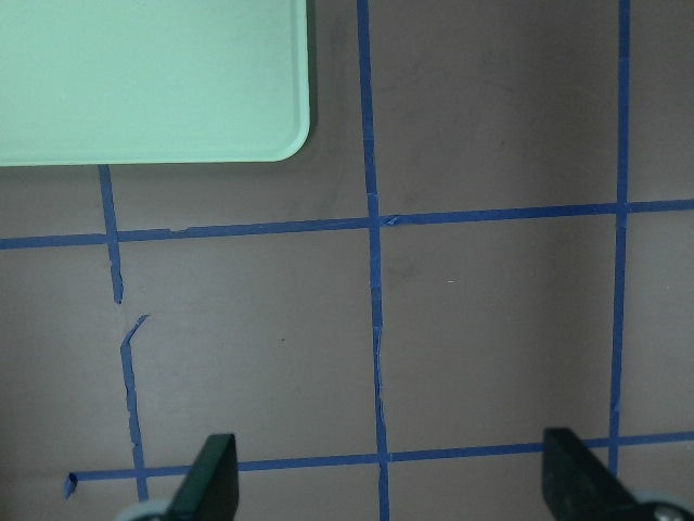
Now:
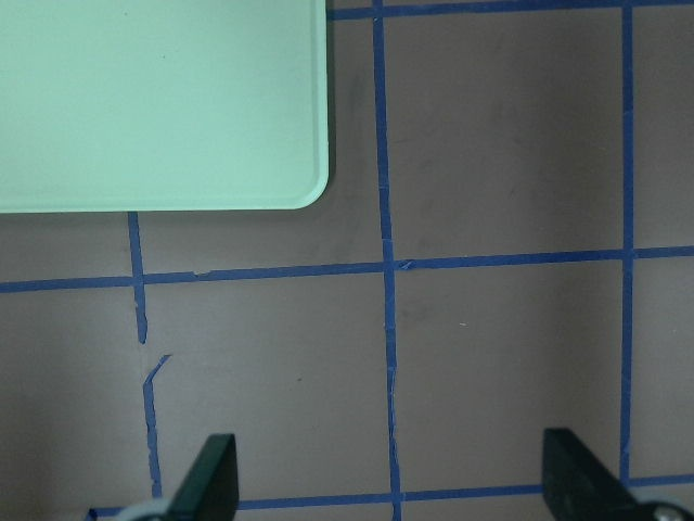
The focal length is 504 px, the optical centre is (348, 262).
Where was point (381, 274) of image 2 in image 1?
[365, 230]
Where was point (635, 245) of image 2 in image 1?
[630, 199]
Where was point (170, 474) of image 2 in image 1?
[152, 437]
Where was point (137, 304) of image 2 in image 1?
[111, 263]
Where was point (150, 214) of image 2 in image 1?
[122, 168]
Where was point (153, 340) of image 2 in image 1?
[129, 300]
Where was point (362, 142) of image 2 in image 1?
[345, 90]
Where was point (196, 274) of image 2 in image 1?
[173, 230]
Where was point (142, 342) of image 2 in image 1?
[118, 302]
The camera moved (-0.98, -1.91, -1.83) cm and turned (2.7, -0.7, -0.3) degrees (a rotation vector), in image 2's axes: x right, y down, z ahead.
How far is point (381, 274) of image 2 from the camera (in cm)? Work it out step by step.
Match in image 1: (365, 230)
Lens distortion: small
Without the rotation = (365, 230) rotated by (-2.7, 0.7, 0.3) degrees = (371, 254)
Disparity in y = 254 − 274 = -20 px
Pixels from centre = 254 − 262 = -8 px
Depth = (focal length × move down − pixels from centre × move ahead) / disparity = (504 × (-1.91) − (-8) × (-1.83)) / (-20) = (-962.64 − 14.64) / (-20) = -977.28 / (-20) = 48.9 cm
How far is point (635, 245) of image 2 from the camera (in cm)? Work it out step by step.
Match in image 1: (630, 199)
Lens distortion: small
Without the rotation = (630, 199) rotated by (-2.7, 0.7, 0.3) degrees = (637, 224)
Disparity in y = 224 − 245 = -21 px
Pixels from centre = 224 − 262 = -38 px
Depth = (focal length × move down − pixels from centre × move ahead) / disparity = (504 × (-1.91) − (-38) × (-1.83)) / (-21) = (-962.64 − 69.54) / (-21) = -1032.18 / (-21) = 49.2 cm
